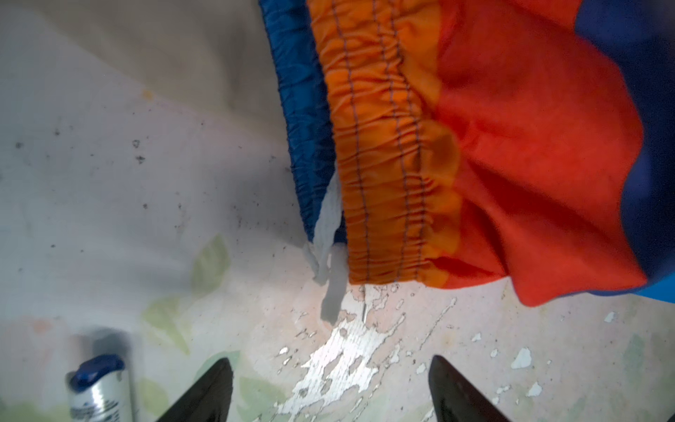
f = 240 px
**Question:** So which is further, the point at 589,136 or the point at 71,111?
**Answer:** The point at 71,111.

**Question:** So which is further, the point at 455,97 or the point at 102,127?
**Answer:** The point at 102,127.

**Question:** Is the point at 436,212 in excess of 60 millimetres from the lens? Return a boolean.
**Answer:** True

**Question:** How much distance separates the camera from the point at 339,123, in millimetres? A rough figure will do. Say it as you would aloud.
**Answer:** Seventy-three millimetres.

